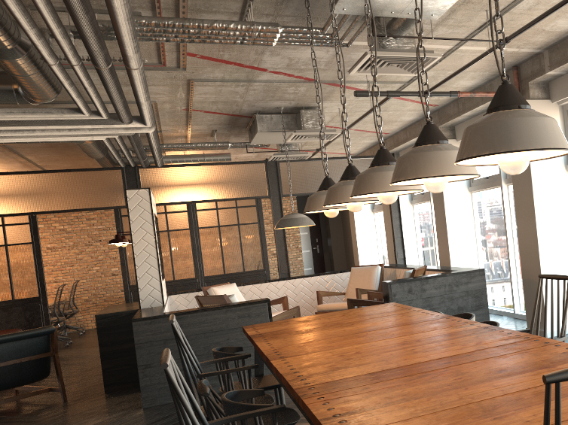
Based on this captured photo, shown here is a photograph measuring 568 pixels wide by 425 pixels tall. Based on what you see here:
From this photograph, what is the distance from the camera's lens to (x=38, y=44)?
4.62m

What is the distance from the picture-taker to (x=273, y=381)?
4.42m

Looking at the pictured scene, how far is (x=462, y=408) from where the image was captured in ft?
6.25

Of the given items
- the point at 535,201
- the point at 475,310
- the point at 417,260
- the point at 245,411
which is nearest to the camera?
the point at 245,411

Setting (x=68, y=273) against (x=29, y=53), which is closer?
(x=29, y=53)

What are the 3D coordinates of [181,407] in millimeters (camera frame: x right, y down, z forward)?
(-317, 645, 2298)

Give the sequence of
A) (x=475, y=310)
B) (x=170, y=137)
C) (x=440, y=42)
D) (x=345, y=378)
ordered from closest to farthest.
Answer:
(x=345, y=378)
(x=440, y=42)
(x=475, y=310)
(x=170, y=137)

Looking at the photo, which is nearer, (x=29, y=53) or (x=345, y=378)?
(x=345, y=378)

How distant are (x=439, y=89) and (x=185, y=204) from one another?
544 centimetres

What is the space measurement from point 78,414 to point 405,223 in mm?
6866

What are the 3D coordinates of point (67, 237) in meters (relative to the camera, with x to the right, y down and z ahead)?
(-4.12, 0.54, 15.22)

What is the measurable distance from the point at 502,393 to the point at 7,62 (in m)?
4.28

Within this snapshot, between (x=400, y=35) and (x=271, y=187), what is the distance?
651 cm

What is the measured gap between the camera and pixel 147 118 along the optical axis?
696 cm

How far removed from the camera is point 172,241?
11787mm

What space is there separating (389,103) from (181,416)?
6866 mm

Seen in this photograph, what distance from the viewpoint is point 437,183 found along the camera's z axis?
7.94ft

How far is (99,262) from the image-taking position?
15.3 metres

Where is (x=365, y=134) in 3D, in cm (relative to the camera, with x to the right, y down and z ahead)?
(135, -137, 1121)

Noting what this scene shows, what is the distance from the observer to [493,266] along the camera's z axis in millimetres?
8856

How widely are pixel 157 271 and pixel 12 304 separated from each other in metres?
4.56

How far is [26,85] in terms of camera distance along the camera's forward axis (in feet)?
18.9

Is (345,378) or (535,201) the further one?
(535,201)
